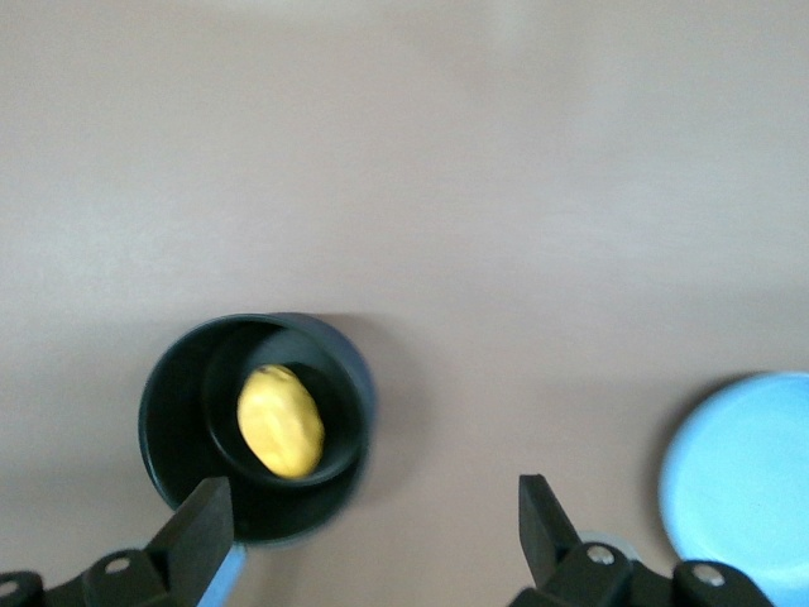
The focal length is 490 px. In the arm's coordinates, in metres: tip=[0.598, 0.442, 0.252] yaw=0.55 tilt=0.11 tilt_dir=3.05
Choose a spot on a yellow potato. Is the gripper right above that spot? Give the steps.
Yellow potato: pixel (276, 411)
Going straight down, the gripper lands at: (418, 359)
Error right in the picture ≈ -0.108 m
Error up in the picture ≈ -0.032 m
Picture right, in the arm's axes = (cos(yaw), sin(yaw)) = (cos(0.55), sin(0.55)) = (0.853, 0.523)
Picture up, in the arm's axes = (-sin(yaw), cos(yaw)) = (-0.523, 0.853)
Move = error right × picture right + error up × picture up = -0.108 × (0.853, 0.523) + (-0.032) × (-0.523, 0.853) = (-0.075, -0.084) m
New position = tip + move = (0.598, 0.442) + (-0.075, -0.084) = (0.523, 0.358) m
Distance to move = √((-0.075)² + (-0.084)²) = 0.113 m
Lined up (within 0.02 m)? 0.113 ≥ 0.02, so no
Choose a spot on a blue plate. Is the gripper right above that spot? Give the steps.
Blue plate: pixel (735, 477)
Going straight down, the gripper lands at: (418, 359)
Error right in the picture ≈ 0.266 m
Error up in the picture ≈ -0.101 m
Picture right, in the arm's axes = (cos(yaw), sin(yaw)) = (cos(0.55), sin(0.55)) = (0.853, 0.523)
Picture up, in the arm's axes = (-sin(yaw), cos(yaw)) = (-0.523, 0.853)
Move = error right × picture right + error up × picture up = 0.266 × (0.853, 0.523) + (-0.101) × (-0.523, 0.853) = (0.280, 0.053) m
New position = tip + move = (0.598, 0.442) + (0.280, 0.053) = (0.878, 0.495) m
Distance to move = √(0.280² + 0.053²) = 0.285 m
Lined up (within 0.02 m)? 0.285 ≥ 0.02, so no
